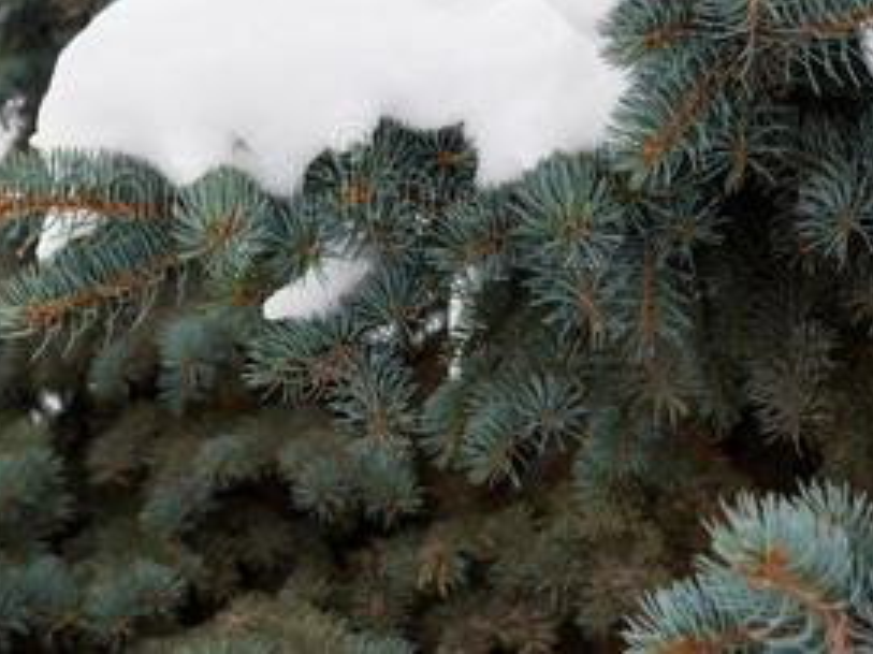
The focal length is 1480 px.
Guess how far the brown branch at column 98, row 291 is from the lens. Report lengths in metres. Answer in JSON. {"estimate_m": 0.775}
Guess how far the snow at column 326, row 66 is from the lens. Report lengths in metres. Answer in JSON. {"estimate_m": 0.794}
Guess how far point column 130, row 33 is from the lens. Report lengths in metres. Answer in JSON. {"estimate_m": 0.825}
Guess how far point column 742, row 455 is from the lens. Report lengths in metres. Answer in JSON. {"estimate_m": 1.062}
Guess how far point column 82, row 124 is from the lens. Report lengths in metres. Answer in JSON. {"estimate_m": 0.803}
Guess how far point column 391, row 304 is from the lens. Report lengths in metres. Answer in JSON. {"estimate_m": 0.793}
